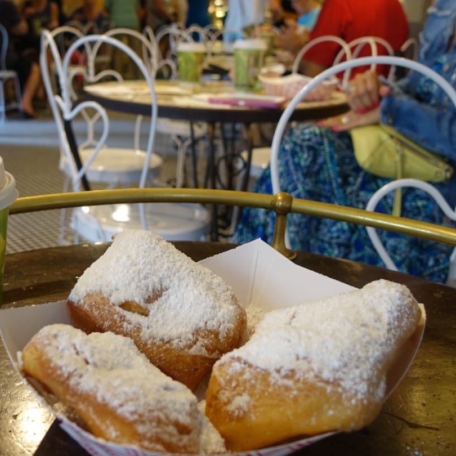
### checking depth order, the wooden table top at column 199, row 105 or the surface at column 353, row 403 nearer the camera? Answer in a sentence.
Between the surface at column 353, row 403 and the wooden table top at column 199, row 105, the nearer to the camera turns out to be the surface at column 353, row 403.

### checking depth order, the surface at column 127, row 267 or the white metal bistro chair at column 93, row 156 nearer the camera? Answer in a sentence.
Between the white metal bistro chair at column 93, row 156 and the surface at column 127, row 267, the nearer to the camera turns out to be the surface at column 127, row 267.

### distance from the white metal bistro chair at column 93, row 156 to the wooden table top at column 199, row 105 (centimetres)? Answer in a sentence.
Between the white metal bistro chair at column 93, row 156 and the wooden table top at column 199, row 105, the distance is 31 cm.

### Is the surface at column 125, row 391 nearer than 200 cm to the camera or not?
Yes.

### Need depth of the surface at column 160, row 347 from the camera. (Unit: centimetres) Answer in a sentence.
The distance from the camera to the surface at column 160, row 347 is 80 cm.

